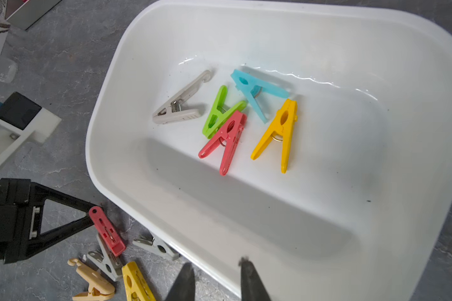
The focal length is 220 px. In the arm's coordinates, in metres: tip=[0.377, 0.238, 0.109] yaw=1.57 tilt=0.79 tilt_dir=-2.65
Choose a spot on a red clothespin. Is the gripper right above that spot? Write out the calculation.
Red clothespin: pixel (107, 232)
Where the gripper would land: (261, 245)
Error right in the image ≈ -0.171 m
Error up in the image ≈ -0.001 m
Image right, in the arm's axes = (cos(yaw), sin(yaw)) = (cos(1.57), sin(1.57)) = (0.001, 1.000)
Image up, in the arm's axes = (-sin(yaw), cos(yaw)) = (-1.000, 0.001)
Move = error right · image right + error up · image up = -0.171 · (0.001, 1.000) + (-0.001) · (-1.000, 0.001) = (0.001, -0.171) m
Target = tip + move = (0.377, 0.238) + (0.001, -0.171) = (0.378, 0.067) m
Distance to move = √(0.001² + (-0.171)²) = 0.171 m
Lined up (within 0.02 m)? 0.171 ≥ 0.02, so no
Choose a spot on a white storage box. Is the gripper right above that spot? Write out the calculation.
White storage box: pixel (134, 35)
Where the gripper would land: (261, 245)
Error right in the image ≈ -0.096 m
Error up in the image ≈ 0.170 m
Image right, in the arm's axes = (cos(yaw), sin(yaw)) = (cos(1.57), sin(1.57)) = (0.001, 1.000)
Image up, in the arm's axes = (-sin(yaw), cos(yaw)) = (-1.000, 0.001)
Move = error right · image right + error up · image up = -0.096 · (0.001, 1.000) + 0.170 · (-1.000, 0.001) = (-0.170, -0.096) m
Target = tip + move = (0.377, 0.238) + (-0.170, -0.096) = (0.207, 0.142) m
Distance to move = √((-0.170)² + (-0.096)²) = 0.195 m
Lined up (within 0.02 m)? 0.195 ≥ 0.02, so no
